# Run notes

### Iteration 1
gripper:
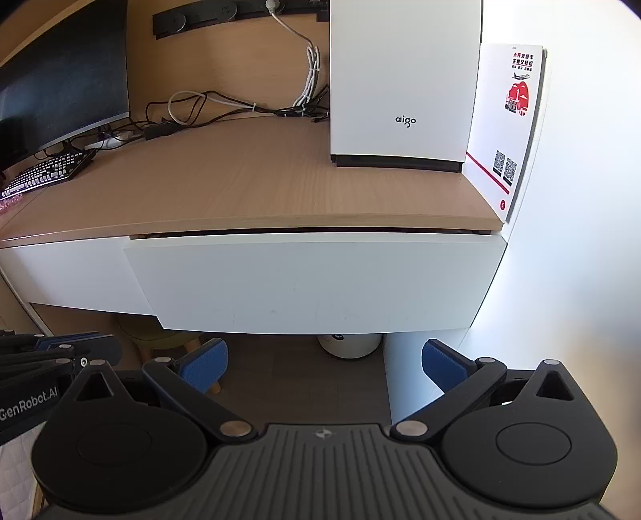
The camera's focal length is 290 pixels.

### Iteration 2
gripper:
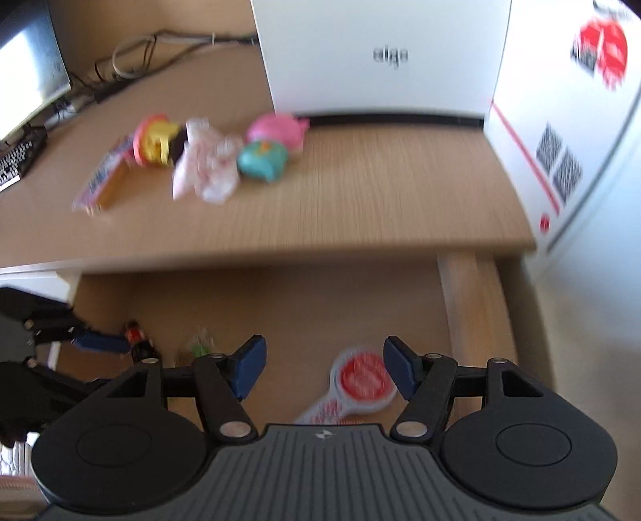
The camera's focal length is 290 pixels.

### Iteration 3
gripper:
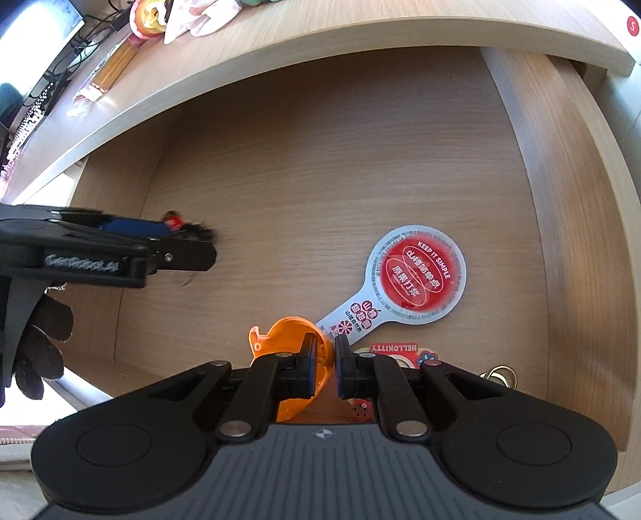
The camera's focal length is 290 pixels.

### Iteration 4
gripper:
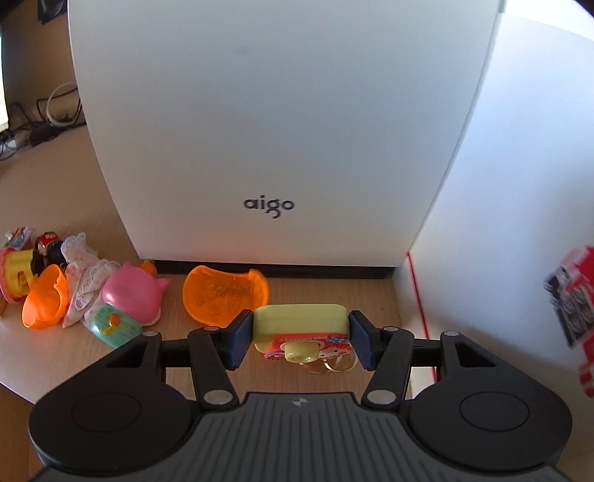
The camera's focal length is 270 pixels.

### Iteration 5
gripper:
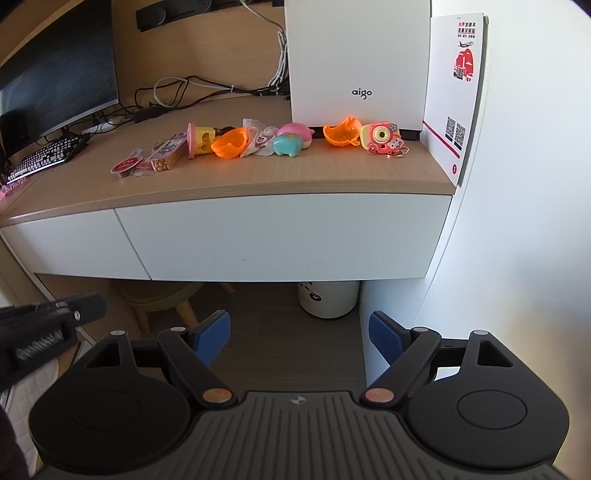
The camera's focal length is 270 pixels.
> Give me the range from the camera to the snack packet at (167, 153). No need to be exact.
39 centimetres from the camera.
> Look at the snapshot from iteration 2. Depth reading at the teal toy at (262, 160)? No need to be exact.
Its depth is about 21 centimetres.
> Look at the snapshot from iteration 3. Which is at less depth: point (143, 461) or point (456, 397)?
Point (143, 461).
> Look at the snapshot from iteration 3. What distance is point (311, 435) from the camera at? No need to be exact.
5 centimetres or so.
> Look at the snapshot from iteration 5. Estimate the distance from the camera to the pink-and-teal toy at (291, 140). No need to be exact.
Roughly 37 centimetres from the viewpoint.
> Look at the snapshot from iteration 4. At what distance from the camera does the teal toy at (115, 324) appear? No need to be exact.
Somewhere near 15 centimetres.
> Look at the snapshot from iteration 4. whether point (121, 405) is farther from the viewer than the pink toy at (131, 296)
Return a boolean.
false
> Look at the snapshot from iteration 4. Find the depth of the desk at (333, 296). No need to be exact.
Around 22 centimetres.
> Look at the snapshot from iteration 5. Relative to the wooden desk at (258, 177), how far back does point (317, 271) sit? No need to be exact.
7 centimetres behind.
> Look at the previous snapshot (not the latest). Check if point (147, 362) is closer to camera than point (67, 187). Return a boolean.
true
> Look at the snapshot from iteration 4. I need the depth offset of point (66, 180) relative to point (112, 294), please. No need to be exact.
by 13 centimetres
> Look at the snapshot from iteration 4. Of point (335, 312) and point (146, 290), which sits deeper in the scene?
Point (146, 290), it's more distant.
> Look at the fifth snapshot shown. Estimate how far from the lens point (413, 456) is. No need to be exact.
That's 4 centimetres.
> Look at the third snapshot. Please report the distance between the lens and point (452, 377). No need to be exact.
It's about 8 centimetres away.
